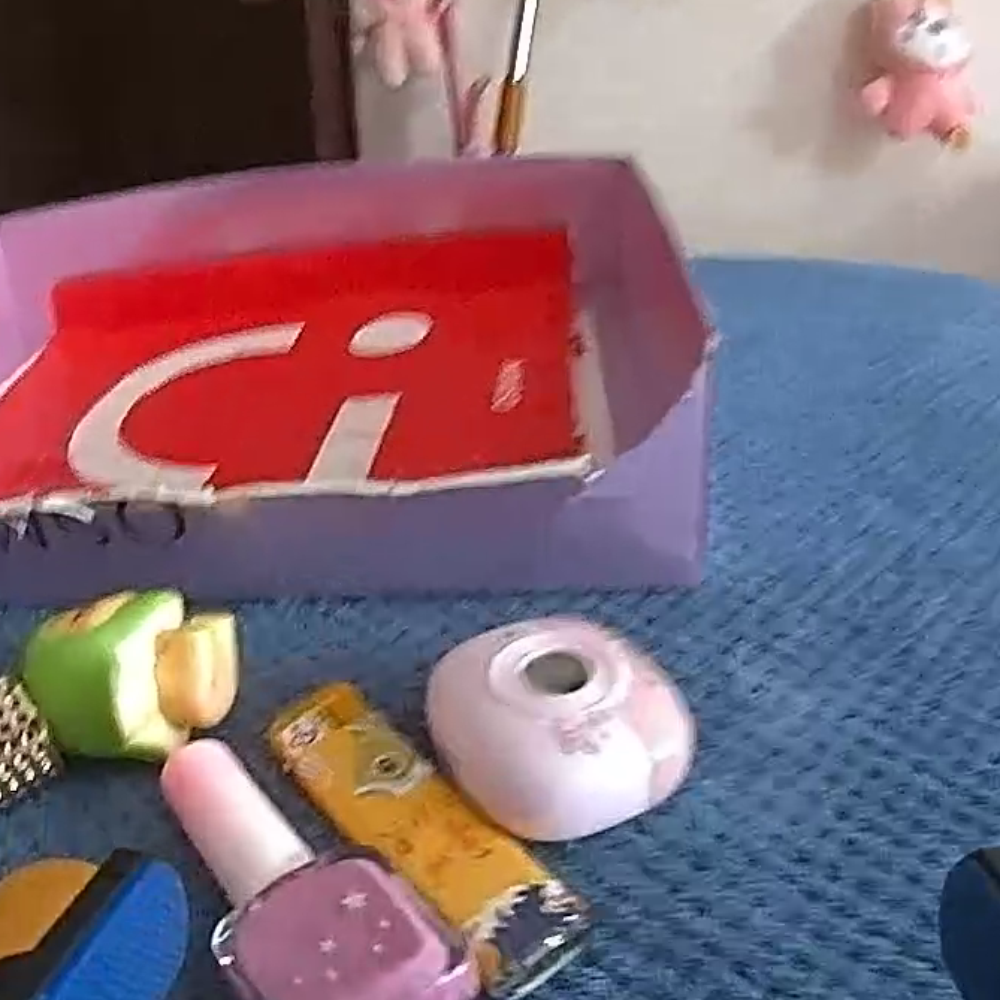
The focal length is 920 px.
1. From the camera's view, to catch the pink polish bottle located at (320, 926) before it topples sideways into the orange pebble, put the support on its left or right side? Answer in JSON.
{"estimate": "left"}
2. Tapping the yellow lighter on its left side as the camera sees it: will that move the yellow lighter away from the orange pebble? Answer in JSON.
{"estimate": "yes"}
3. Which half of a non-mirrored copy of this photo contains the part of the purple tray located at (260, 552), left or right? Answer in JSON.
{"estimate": "left"}
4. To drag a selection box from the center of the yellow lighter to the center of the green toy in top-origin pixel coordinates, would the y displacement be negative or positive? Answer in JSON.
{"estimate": "negative"}
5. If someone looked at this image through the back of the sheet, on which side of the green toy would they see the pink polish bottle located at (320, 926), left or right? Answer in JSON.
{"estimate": "left"}
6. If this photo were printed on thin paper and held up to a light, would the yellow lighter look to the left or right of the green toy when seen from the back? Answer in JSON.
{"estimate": "left"}
